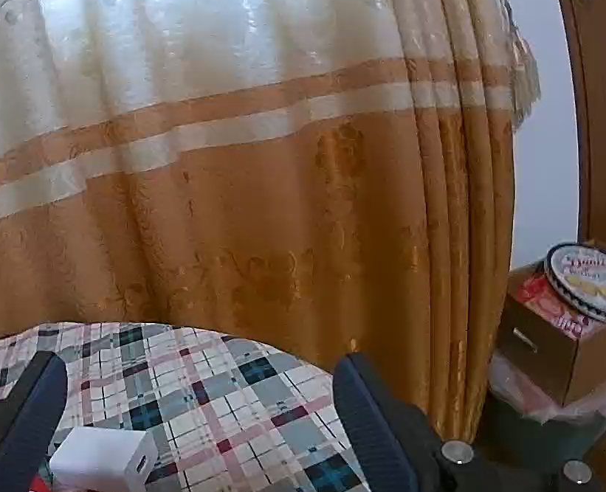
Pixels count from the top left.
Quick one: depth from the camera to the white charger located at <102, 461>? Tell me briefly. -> 210 mm or so.
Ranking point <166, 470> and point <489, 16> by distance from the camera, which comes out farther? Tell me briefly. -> Point <489, 16>, by depth.
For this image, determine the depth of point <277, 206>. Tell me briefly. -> Looks like 585 mm.
